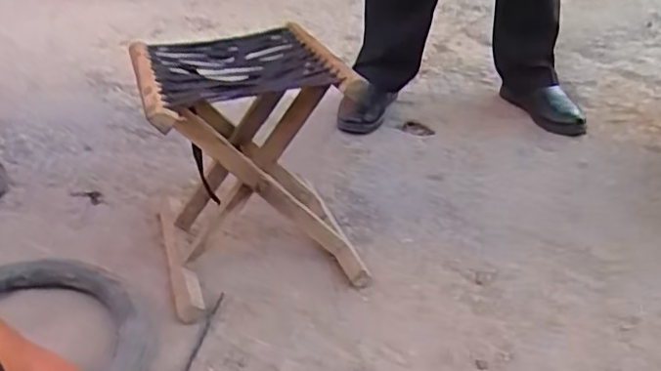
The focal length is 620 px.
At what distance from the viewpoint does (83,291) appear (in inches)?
33.58

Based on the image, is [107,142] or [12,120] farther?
[12,120]

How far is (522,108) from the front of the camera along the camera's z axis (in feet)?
5.039

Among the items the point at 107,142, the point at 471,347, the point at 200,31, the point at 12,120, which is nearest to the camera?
the point at 471,347

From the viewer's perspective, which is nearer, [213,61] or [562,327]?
[562,327]

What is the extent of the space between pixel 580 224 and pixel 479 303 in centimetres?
26.7

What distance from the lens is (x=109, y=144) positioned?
1307mm

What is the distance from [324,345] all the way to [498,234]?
0.389 m

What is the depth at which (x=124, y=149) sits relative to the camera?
1.288 m

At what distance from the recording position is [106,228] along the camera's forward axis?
1.036 meters

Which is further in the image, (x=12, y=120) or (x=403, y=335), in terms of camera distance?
(x=12, y=120)

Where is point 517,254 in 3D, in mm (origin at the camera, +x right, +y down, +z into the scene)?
(292, 107, 965)

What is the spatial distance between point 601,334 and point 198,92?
2.036ft

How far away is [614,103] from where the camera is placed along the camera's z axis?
1695 mm

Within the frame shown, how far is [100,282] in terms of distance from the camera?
33.10 inches

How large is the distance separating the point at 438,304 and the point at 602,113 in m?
0.994

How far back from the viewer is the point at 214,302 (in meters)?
0.852

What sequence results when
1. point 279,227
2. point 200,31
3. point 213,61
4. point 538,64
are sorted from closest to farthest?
1. point 213,61
2. point 279,227
3. point 538,64
4. point 200,31

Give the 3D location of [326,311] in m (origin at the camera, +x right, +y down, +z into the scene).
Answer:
(-0.006, 0.169, 0.826)

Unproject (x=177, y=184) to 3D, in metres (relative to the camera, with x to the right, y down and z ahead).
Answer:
(-0.281, -0.003, 1.136)

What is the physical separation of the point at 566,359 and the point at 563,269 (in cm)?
20.5

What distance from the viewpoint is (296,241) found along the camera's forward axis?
0.953m

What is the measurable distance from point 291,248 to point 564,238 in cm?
43.1
